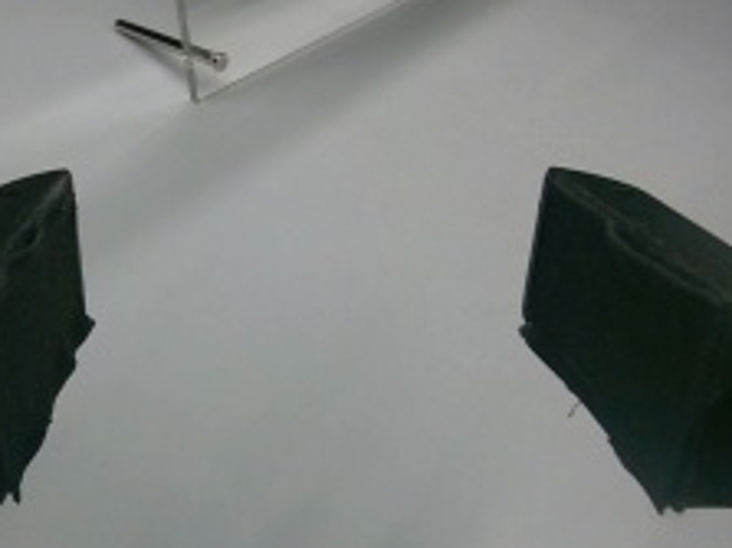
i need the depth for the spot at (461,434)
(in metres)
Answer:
About 0.213 metres from the camera.
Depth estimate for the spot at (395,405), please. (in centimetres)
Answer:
That's 21.5 centimetres.
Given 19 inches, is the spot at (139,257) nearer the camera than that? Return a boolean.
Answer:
True
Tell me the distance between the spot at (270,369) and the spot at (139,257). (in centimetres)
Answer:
My estimate is 6.1 centimetres.
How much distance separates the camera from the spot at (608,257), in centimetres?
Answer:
It's 8.8 centimetres away.
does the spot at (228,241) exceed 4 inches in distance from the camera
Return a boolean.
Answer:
True
